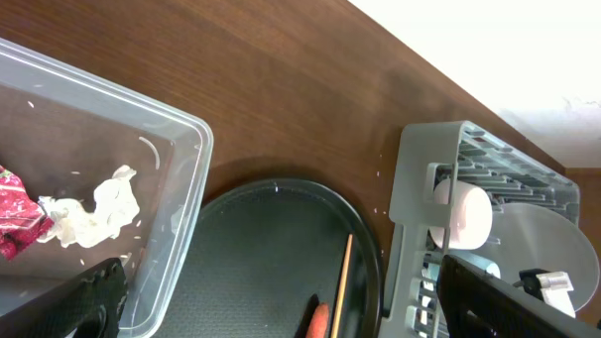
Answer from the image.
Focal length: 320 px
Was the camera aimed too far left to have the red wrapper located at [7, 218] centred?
no
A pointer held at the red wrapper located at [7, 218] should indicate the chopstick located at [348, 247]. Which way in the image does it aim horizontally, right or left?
right
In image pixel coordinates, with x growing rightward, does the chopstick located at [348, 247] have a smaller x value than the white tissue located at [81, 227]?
no
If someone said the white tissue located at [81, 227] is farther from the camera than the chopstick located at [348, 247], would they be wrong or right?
wrong
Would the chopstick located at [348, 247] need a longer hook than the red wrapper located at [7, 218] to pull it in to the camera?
yes
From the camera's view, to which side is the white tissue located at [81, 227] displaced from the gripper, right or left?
left
